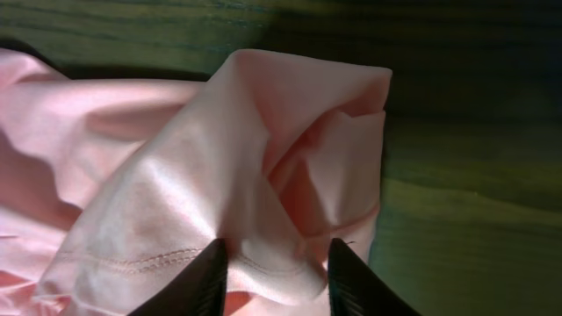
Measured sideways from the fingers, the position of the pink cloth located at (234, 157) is 13 mm to the left.
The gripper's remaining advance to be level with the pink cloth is 8 mm.
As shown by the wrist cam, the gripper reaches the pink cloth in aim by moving up.
